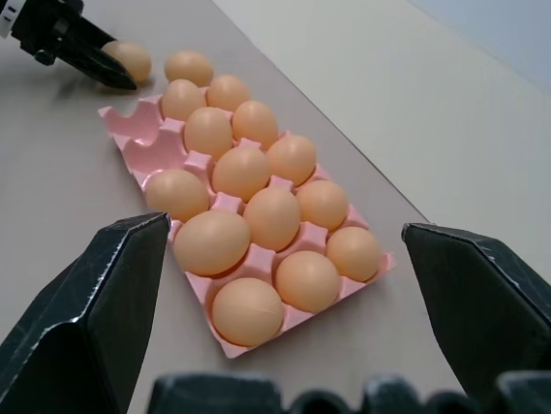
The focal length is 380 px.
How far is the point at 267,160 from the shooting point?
294 mm

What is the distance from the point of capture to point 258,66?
18.29 inches

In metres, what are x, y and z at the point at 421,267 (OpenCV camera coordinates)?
(0.036, 0.015, 0.096)

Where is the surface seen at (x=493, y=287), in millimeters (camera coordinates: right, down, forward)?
(39, 14, 69)

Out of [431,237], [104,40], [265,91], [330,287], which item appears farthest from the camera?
[265,91]

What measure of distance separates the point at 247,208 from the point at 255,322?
82 mm

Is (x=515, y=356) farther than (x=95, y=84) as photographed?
No

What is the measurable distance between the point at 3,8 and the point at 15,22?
1.4 cm

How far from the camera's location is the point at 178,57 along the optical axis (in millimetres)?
370

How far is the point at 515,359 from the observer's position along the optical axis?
2.55 inches

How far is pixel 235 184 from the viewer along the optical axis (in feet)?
0.902

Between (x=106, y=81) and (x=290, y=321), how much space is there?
0.284m

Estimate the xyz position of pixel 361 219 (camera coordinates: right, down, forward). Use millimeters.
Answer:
(64, 9, 286)

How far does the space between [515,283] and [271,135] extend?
273mm

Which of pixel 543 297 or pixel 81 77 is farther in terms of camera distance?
pixel 81 77

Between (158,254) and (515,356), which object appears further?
(158,254)

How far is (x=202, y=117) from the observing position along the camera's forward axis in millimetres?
303

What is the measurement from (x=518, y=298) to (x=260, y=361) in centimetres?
19.5

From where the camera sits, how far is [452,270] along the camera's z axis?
8.2 cm

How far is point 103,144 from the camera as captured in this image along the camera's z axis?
32.8 cm

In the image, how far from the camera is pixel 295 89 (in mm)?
446

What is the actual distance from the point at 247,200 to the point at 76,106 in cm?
20.6

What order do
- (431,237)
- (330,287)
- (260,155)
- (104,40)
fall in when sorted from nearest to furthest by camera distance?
(431,237)
(330,287)
(260,155)
(104,40)
